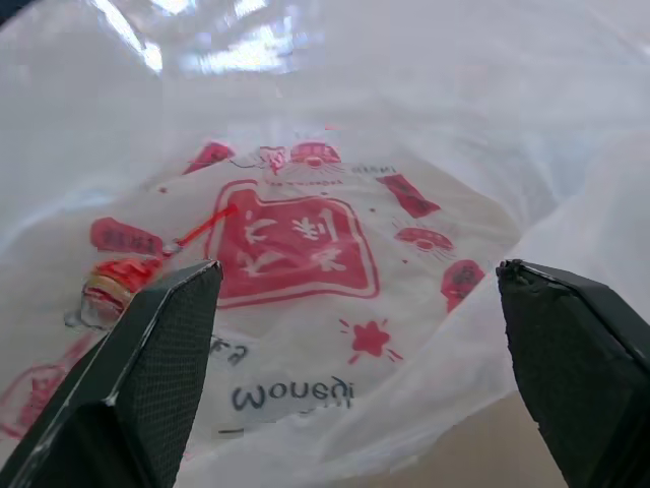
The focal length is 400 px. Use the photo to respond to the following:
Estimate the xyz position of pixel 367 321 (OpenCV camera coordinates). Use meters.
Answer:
(0.022, 0.036, 0.184)

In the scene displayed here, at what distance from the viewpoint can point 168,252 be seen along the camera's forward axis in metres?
0.203

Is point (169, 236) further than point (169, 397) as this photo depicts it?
Yes

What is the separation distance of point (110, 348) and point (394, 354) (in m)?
0.132

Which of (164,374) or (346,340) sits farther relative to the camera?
(346,340)

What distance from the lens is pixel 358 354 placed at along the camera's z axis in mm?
174

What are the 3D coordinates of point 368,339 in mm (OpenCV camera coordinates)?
(22, 43, 179)

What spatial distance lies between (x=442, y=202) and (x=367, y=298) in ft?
0.285

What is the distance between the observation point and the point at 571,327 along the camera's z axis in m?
0.071

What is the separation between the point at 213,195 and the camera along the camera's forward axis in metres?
0.221

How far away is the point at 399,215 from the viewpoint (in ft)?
0.773

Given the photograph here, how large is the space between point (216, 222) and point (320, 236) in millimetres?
55

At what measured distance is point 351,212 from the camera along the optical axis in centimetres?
22.9

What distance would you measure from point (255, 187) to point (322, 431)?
0.142m

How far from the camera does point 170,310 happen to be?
0.237 feet

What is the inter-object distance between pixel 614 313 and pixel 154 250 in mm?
191

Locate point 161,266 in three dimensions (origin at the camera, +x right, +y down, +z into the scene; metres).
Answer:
(-0.079, 0.012, 0.202)

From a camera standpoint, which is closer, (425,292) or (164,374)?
(164,374)

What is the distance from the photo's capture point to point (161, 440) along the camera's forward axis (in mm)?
67

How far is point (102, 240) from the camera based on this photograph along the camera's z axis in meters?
0.207

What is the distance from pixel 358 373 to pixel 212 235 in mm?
100
